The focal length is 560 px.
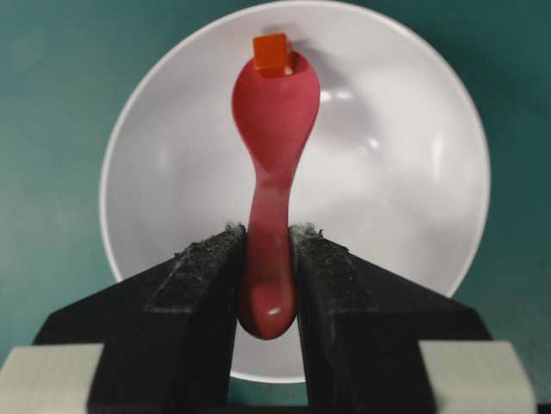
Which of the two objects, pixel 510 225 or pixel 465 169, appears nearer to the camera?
pixel 465 169

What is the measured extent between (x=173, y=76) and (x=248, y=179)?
6.3 cm

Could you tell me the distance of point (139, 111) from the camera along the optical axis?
9.63 inches

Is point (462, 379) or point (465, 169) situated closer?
point (462, 379)

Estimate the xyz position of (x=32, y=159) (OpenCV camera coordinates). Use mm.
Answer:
(-140, -33, 326)

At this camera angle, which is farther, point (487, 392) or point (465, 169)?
point (465, 169)

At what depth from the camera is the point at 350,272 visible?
10.9 cm

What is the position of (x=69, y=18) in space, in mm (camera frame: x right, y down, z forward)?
(-115, -111, 318)

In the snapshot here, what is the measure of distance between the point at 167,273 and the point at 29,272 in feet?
0.828

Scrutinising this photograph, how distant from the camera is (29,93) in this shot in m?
0.325

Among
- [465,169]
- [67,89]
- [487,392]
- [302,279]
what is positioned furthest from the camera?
[67,89]

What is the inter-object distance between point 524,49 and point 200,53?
154 mm

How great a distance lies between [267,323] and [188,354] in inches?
1.80

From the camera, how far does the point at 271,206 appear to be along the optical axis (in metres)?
0.155

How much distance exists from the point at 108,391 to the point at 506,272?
0.781 feet

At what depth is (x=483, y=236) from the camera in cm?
27.4

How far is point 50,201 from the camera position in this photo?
32.4cm

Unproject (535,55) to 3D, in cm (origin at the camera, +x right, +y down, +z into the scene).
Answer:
(12.6, -7.6, 26.6)

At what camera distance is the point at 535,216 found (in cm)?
26.8

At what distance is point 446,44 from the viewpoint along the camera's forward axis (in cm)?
27.5

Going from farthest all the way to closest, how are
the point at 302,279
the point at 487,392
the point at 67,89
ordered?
the point at 67,89 > the point at 302,279 > the point at 487,392

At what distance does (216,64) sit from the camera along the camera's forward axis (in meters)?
0.248

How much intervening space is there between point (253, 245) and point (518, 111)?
0.606 feet
